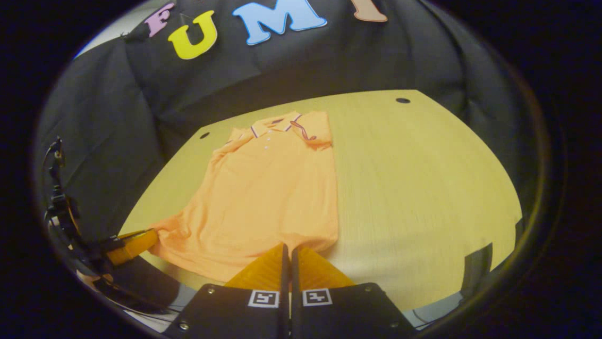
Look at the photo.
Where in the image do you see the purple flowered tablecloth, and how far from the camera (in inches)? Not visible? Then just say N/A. N/A
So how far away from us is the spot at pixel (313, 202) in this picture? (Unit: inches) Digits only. 10.5
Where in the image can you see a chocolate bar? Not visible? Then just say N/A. N/A
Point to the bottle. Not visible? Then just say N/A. N/A
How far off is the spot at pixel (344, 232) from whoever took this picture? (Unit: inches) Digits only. 8.4
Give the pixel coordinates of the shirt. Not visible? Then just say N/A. (266, 199)
